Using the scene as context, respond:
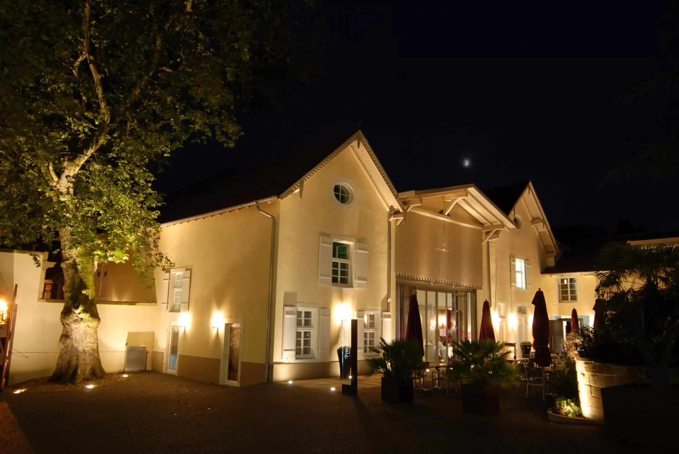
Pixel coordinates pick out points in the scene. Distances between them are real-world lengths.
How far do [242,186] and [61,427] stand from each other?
957 centimetres

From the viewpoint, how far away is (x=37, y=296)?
15.0 metres

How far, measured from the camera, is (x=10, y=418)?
31.7 feet

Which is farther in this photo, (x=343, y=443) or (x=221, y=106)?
(x=221, y=106)

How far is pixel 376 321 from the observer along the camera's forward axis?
16.8 meters

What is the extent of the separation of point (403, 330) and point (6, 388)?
10953 millimetres

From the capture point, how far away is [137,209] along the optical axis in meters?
14.1

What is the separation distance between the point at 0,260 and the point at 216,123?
670 cm

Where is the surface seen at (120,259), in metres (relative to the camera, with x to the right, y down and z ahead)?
(-5.60, 0.83, 14.24)

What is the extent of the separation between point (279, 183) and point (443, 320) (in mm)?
8269

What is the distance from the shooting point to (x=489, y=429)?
28.5 feet

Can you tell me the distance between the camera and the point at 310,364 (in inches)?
574

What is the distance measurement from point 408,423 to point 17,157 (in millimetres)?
10839

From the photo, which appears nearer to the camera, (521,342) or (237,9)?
(237,9)

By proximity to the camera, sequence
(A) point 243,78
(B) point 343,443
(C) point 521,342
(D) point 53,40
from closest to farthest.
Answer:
(B) point 343,443, (D) point 53,40, (A) point 243,78, (C) point 521,342

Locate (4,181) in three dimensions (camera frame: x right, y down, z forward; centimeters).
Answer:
(-766, -104, 1270)

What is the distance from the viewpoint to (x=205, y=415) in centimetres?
990

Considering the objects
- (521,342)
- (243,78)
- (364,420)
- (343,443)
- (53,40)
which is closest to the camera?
(343,443)

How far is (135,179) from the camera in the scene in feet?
46.7

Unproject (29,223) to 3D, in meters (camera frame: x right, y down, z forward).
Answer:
(-7.23, -0.08, 12.98)

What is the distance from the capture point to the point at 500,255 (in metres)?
22.2

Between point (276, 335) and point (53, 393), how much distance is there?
518 centimetres

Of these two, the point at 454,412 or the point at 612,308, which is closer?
the point at 612,308
